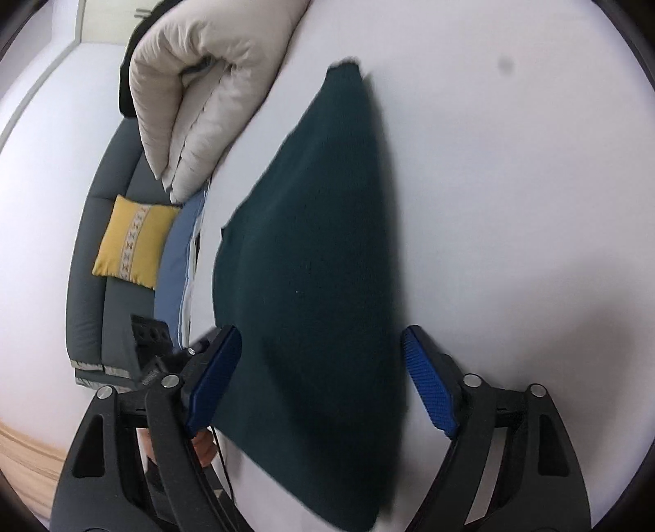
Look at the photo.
point column 505, row 312 observed depth	7 cm
lens-to-point column 115, row 210 distance	102 cm
point column 148, row 99 depth estimate	40 cm
point column 215, row 164 depth beyond point column 504, row 228	57 cm
camera depth of point column 158, row 213	110 cm
depth to point column 459, row 383	7 cm
